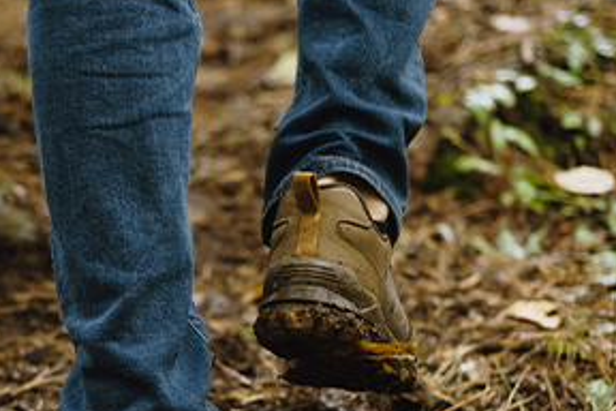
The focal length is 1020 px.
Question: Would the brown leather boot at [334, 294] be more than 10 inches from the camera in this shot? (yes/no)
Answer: yes

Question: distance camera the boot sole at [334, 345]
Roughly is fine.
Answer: The boot sole at [334, 345] sits about 73 centimetres away.

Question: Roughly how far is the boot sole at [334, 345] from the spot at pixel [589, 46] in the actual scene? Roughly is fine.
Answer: About 98 centimetres apart.

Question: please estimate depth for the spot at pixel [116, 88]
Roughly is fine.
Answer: The depth is 66 centimetres.

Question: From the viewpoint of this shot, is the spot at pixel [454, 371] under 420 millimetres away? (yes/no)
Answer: no

